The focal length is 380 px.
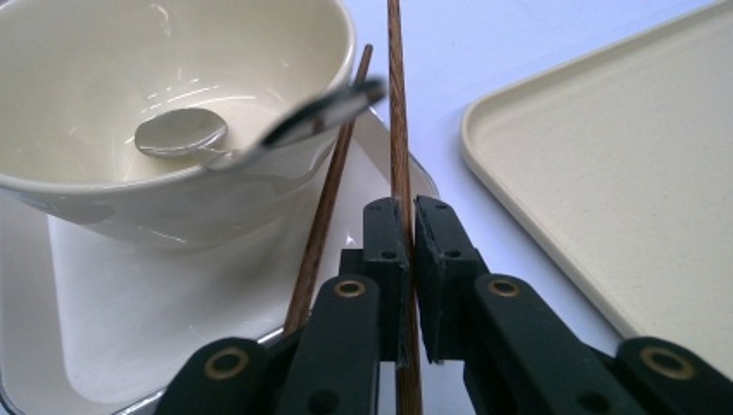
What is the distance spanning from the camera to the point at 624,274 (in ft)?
0.467

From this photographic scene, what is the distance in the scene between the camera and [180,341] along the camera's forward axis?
0.419 ft

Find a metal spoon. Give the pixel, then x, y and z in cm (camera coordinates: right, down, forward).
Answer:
[182, 134], at (-7.8, -3.1, 15.9)

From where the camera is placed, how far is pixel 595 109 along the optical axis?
0.195 metres

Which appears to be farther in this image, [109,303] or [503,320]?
[109,303]

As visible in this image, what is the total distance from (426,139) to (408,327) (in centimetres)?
12.0

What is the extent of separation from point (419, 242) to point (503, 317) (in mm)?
33

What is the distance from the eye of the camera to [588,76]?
0.685ft

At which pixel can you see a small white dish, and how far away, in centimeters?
(130, 319), 13.2 centimeters

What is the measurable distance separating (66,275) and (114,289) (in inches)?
0.83

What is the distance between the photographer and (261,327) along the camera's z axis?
0.130 m

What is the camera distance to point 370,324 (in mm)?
60

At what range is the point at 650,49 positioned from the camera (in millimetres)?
224

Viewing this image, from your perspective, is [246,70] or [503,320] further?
[246,70]

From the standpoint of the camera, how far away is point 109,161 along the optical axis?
0.152 m

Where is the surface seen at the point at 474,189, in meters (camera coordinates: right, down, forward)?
(0.049, -0.008, 0.169)

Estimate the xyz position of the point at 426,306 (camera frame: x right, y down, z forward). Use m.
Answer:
(0.014, 0.023, 0.086)

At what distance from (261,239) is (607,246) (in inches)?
5.45

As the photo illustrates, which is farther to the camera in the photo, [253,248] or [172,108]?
[172,108]
